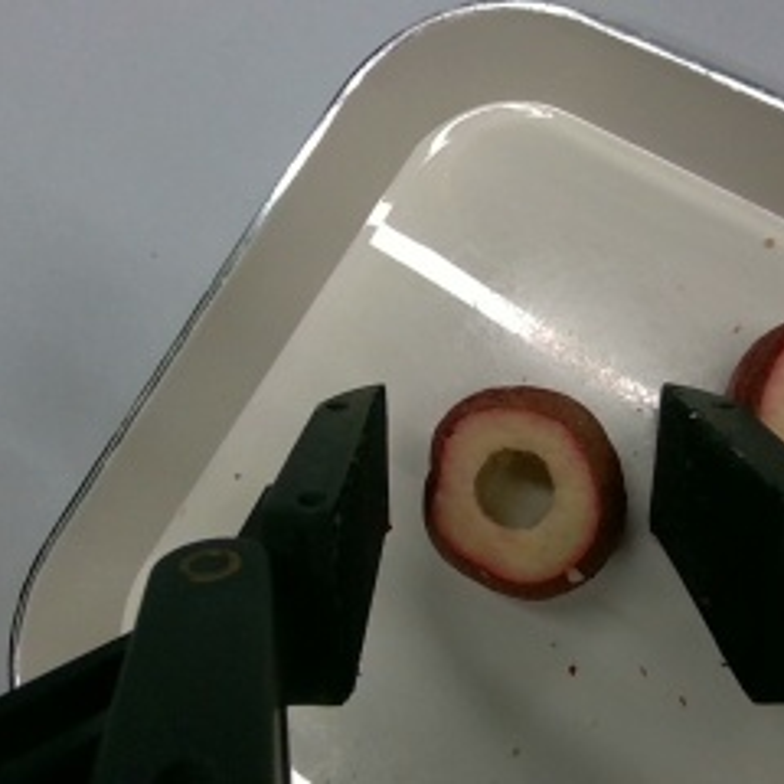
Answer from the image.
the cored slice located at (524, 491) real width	27 mm.
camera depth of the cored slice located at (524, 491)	101 mm.
